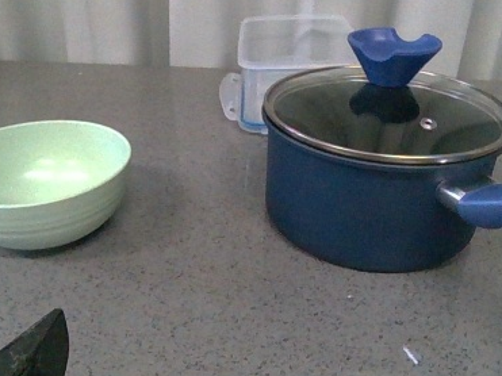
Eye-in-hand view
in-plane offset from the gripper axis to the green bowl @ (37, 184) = Left: 17 cm, down: 13 cm
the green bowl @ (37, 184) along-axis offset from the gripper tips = 31 cm
